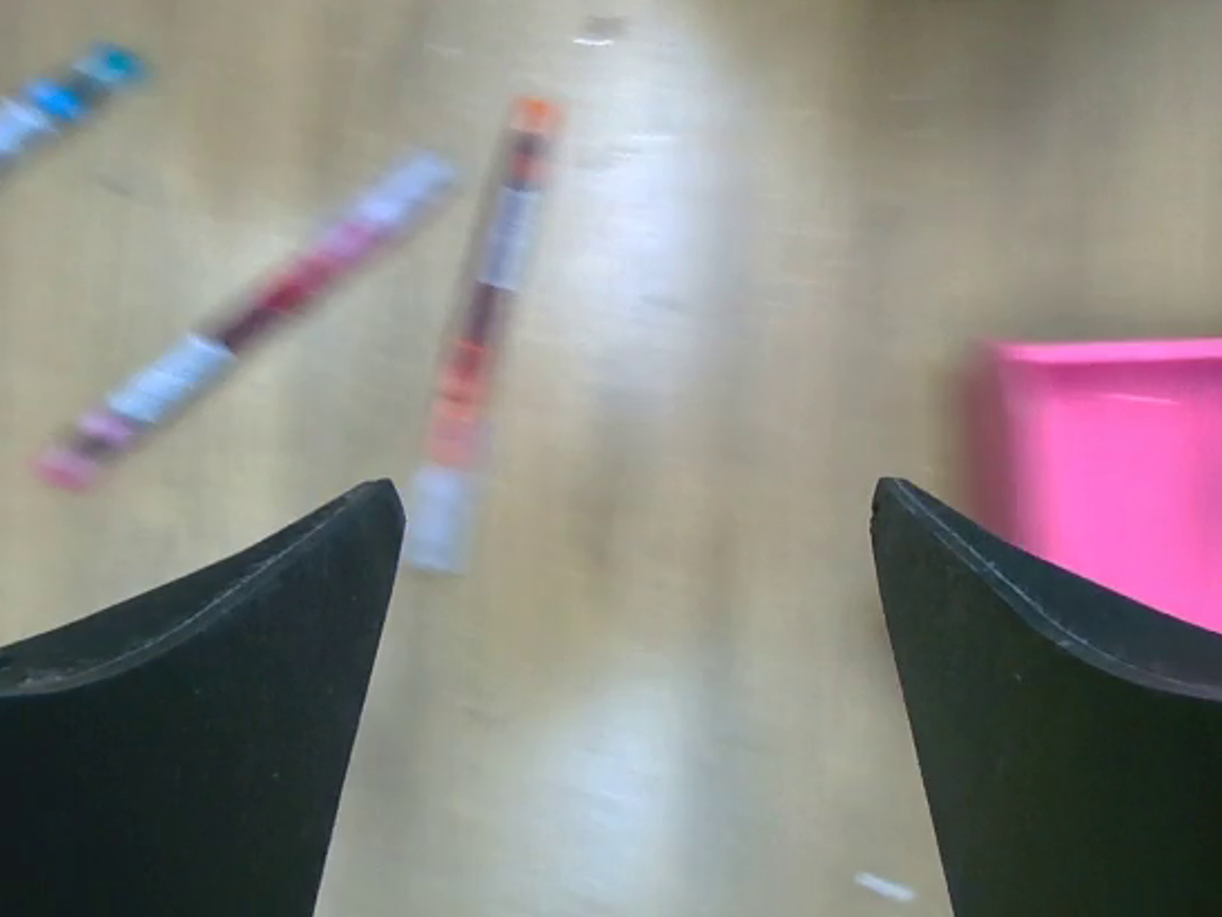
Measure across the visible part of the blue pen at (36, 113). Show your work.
Actual size: about 1.7 cm
Edge pixels: (21, 90), (52, 136)
Size in pixels = sqrt((52 - 21)^2 + (136 - 90)^2) = 55 px
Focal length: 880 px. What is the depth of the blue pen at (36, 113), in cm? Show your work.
Depth = focal length * actual size / size in pixels = 880 * 1.7 / 55 = 27.2 cm
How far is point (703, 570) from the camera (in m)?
0.27
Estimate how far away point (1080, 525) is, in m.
0.27
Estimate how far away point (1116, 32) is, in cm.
28.9
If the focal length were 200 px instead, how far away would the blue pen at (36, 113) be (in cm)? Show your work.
Depth = focal length * actual size / size in pixels = 200 * 1.7 / 55 = 6.2 cm
